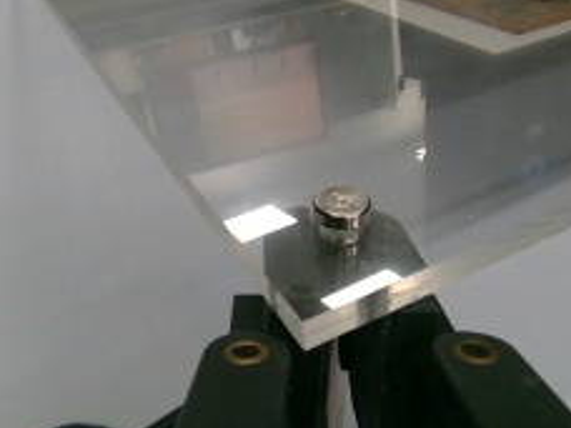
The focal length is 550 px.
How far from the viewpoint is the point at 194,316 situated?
13.7 centimetres

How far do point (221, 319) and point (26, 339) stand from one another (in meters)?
0.05

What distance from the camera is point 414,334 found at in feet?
0.25

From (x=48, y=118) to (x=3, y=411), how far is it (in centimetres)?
10.3

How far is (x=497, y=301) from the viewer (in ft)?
0.48

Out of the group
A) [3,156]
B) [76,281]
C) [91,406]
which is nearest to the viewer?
[91,406]

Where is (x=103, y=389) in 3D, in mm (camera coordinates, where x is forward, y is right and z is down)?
(123, -42, 41)

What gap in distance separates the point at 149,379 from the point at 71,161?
8.1cm

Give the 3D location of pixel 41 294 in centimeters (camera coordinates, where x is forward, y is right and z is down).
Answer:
(13.9, -6.3, 2.1)

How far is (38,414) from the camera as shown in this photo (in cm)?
11.8

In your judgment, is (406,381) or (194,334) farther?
(194,334)

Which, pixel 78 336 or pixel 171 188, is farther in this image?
pixel 171 188

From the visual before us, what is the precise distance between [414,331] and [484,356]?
0.033 feet

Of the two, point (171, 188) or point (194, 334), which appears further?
point (171, 188)

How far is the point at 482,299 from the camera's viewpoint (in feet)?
0.48

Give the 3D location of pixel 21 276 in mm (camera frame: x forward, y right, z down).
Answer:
(142, -70, 17)

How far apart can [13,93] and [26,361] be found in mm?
108

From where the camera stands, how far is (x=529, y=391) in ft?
0.20

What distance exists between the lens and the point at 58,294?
0.14 meters

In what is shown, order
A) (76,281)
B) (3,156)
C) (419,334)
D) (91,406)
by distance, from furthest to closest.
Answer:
(3,156)
(76,281)
(91,406)
(419,334)

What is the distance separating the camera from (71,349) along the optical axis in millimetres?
129

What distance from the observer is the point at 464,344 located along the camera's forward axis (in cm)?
7.3
